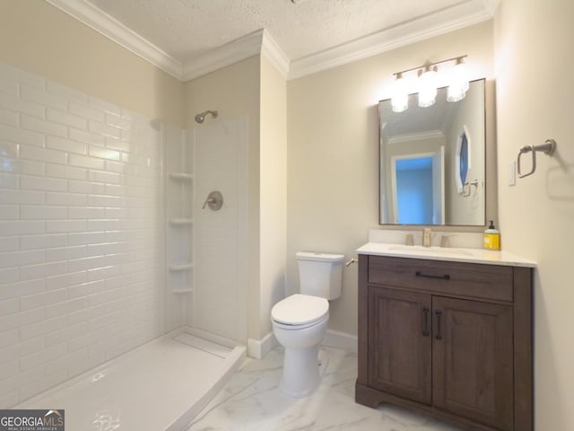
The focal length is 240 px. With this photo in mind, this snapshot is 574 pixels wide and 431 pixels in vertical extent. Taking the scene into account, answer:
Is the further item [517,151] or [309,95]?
[309,95]

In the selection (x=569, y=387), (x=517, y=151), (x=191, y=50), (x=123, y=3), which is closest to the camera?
(x=569, y=387)

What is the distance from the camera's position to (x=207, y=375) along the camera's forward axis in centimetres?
161

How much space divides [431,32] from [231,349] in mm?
2730

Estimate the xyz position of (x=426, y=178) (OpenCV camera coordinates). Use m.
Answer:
(0.98, -0.26, 1.72)

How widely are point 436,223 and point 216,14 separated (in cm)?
204

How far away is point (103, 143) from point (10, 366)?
4.41 feet

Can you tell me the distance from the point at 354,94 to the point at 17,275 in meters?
2.43

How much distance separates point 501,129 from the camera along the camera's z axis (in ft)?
4.70

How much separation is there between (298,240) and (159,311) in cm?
130

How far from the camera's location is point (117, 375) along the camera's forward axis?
160 cm

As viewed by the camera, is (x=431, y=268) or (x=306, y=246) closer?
(x=431, y=268)

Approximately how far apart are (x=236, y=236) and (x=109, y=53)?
156 centimetres

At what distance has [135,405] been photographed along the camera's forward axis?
1.35 meters

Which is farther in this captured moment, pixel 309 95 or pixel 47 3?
pixel 309 95

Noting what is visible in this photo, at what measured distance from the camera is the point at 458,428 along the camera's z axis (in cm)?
124

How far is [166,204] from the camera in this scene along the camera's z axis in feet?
6.87

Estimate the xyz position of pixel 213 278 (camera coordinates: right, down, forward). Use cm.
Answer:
(-62, 54, 208)

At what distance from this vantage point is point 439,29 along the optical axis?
1.65m

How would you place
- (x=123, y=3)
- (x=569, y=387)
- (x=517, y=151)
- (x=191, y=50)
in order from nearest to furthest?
(x=569, y=387)
(x=517, y=151)
(x=123, y=3)
(x=191, y=50)

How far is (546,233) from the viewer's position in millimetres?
964

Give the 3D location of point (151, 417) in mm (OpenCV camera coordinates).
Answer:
(-703, 1041, 1265)

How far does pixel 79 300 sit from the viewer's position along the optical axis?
1.54 m
